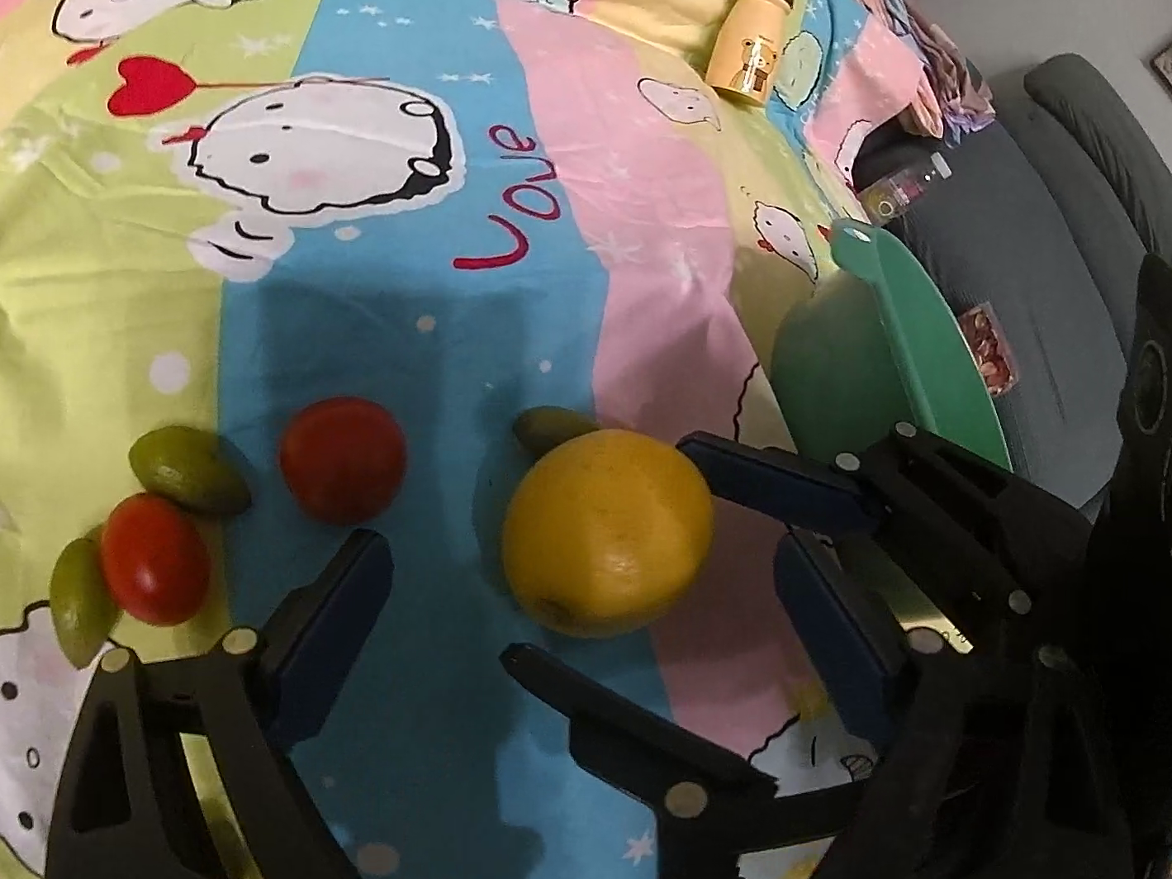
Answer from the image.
For the longest reach from an image edge to the red tomato at (343, 458), should the arm enter from the right or left edge?
=> right
Suppose the image is mirrored top-to-bottom; is the small yellow bottle at (750, 51) then positioned lower in it than the small green fruit at (549, 429)?
=> yes
To crop away whatever lies beyond the small yellow bottle at (750, 51), on the side opposite the small green fruit at (549, 429), which edge of the image would you trim, left or right?
=> right
Would the red tomato at (343, 458) need a longer hook than the small yellow bottle at (750, 51) to pull it in to the camera?
=> no
Which sideways nudge to the small green fruit at (549, 429) is the risky one with the red tomato at (343, 458) nearby, right or left from the camera's view?
=> left
